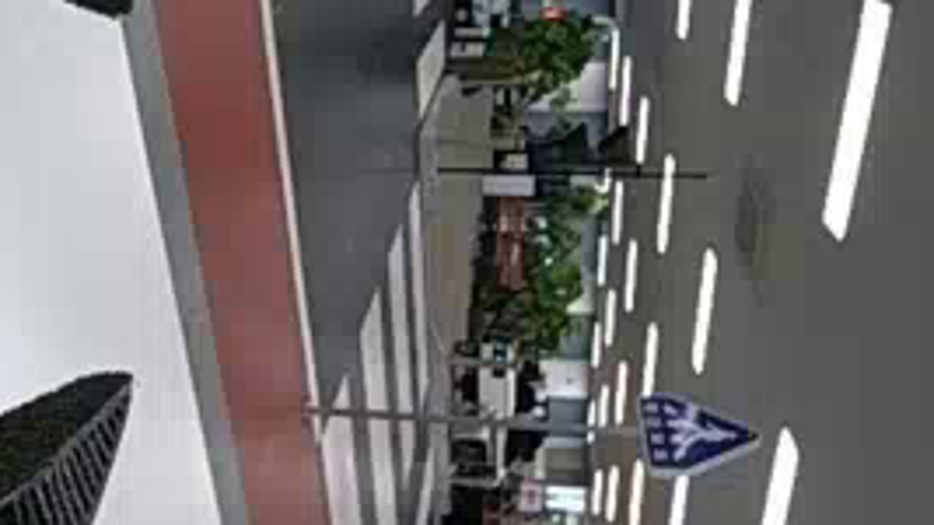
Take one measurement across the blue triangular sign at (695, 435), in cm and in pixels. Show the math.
Real size ≈ 49.2 cm
Opposite edges: (641, 435), (757, 435)
Apparent size = 757 - 641 = 116 px
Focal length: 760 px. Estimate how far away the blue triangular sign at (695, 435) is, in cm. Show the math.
Distance = focal length × real size / apparent size = 760 × 49.2 / 116 = 322.3 cm
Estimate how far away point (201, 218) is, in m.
2.50
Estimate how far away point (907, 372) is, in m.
3.33
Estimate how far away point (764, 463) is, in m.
5.17
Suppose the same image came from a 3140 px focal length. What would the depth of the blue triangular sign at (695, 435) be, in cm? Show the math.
Distance = focal length × real size / apparent size = 3140 × 49.2 / 116 = 1331.8 cm
